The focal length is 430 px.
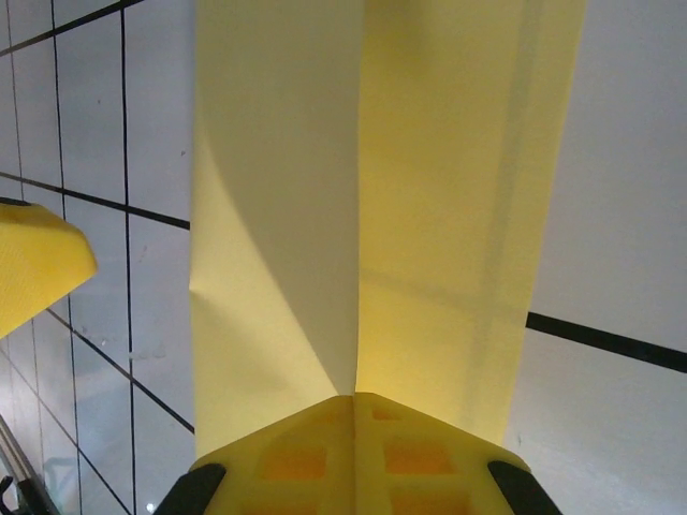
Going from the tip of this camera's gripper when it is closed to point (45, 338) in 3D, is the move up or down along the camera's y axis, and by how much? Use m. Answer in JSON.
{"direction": "down", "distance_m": 0.031}

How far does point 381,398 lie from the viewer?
0.281 feet

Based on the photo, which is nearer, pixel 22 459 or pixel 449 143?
pixel 449 143

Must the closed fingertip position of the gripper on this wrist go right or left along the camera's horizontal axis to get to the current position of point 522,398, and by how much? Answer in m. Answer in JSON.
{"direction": "right", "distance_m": 0.040}

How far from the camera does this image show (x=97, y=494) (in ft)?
1.031

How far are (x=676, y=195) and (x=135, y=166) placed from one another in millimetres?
220

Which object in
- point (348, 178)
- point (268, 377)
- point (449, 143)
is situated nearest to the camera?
point (449, 143)

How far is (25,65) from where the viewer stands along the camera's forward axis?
1.022 feet

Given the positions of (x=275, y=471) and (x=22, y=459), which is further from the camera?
(x=22, y=459)

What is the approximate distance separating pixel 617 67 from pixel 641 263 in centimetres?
3.8

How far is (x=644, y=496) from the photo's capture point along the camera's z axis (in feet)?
0.282

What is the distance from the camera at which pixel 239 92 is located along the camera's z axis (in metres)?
0.152

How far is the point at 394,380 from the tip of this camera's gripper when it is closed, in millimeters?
33

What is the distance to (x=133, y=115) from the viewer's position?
21.0 cm

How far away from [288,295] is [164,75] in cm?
11.9

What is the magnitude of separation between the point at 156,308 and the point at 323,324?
12.0cm

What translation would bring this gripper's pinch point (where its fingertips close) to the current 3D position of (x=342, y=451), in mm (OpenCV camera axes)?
(-2, -5, -26)

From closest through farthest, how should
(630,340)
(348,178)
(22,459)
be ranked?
(630,340), (348,178), (22,459)

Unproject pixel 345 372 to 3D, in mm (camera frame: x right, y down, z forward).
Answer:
(1, 35, 134)

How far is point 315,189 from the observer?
0.134m

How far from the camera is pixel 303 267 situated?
14.2 cm

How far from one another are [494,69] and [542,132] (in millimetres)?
19

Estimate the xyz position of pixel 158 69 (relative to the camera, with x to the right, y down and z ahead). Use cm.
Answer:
(-8.4, -8.7, 19.0)

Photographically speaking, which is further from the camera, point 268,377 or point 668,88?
point 268,377

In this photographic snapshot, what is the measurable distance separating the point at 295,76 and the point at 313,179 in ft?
0.109

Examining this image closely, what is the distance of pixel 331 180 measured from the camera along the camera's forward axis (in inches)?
5.10

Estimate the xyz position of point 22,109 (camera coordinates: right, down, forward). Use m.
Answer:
(-0.252, -0.119, 0.329)
